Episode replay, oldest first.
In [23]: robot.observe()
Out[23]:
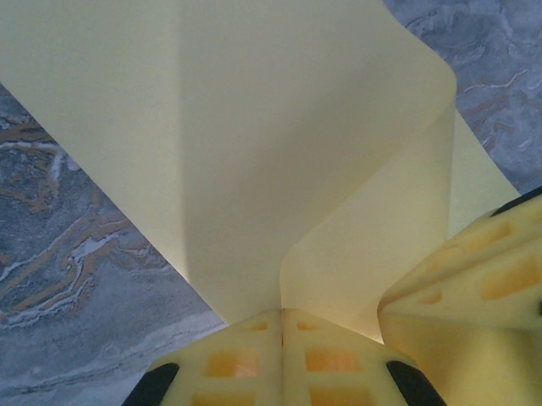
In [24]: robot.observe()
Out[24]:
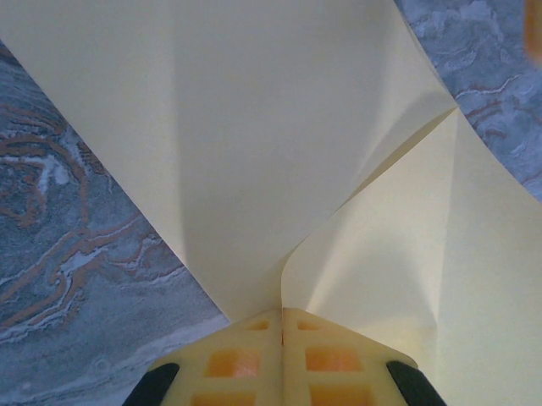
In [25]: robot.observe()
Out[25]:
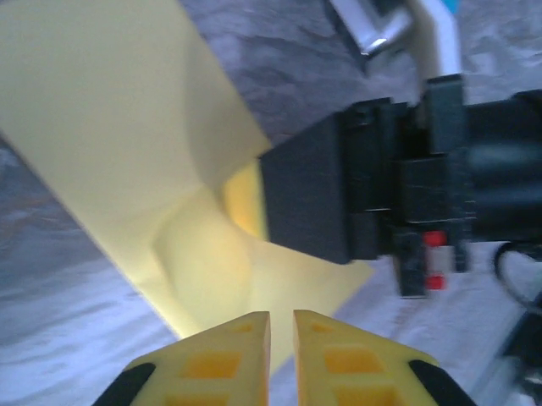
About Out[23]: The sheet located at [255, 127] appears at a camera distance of 9 cm.
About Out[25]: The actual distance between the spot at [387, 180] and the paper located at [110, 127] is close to 12 cm.
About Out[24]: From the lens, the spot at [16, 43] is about 8 cm away.
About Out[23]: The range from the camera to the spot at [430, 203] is 10 cm.
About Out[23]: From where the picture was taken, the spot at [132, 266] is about 9 cm away.
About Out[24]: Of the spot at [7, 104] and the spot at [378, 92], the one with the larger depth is the spot at [378, 92].
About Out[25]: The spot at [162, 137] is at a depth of 16 cm.
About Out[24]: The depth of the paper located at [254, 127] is 9 cm.
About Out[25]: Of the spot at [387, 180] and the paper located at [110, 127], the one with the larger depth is the paper located at [110, 127].
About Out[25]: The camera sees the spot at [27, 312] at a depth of 13 cm.
